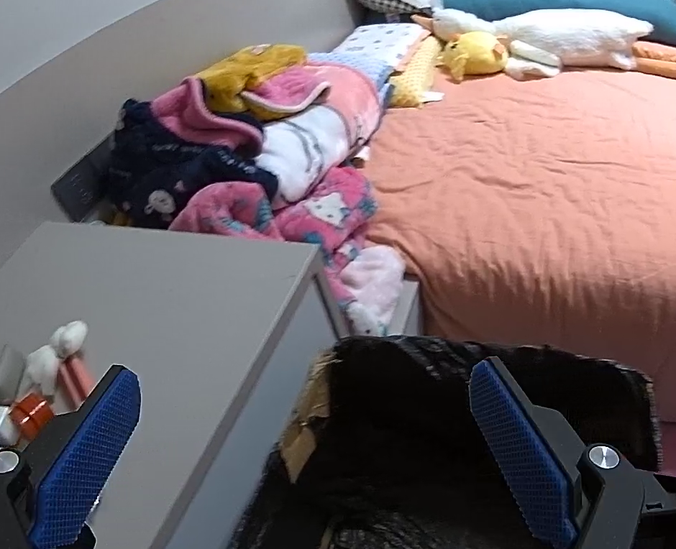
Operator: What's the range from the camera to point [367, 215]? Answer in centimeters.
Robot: roughly 77.3 centimeters
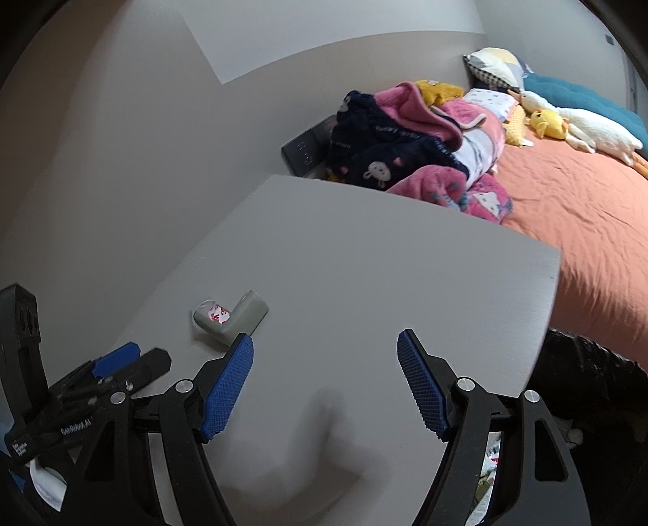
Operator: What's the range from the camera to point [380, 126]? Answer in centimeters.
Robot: roughly 38.5 centimeters
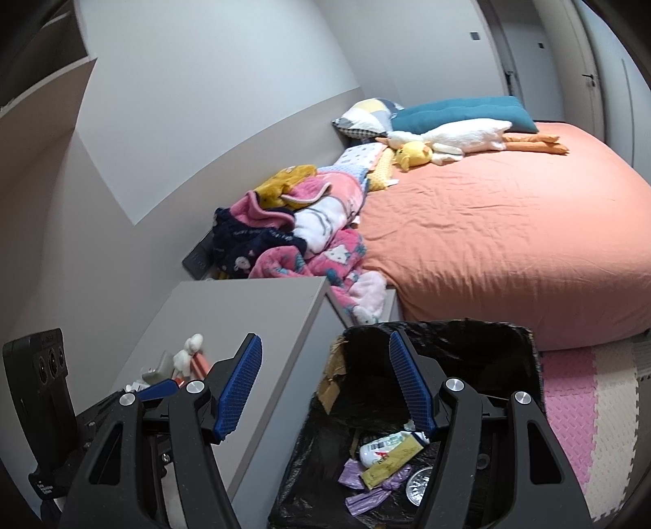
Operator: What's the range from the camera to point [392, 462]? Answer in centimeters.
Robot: roughly 34.4 centimeters
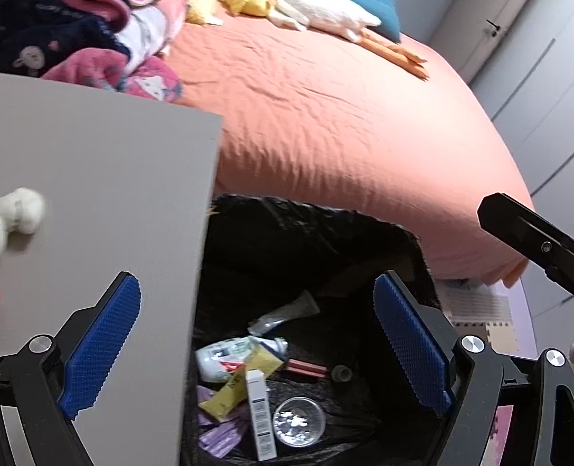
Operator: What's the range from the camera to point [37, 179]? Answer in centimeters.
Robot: roughly 21.0 centimeters
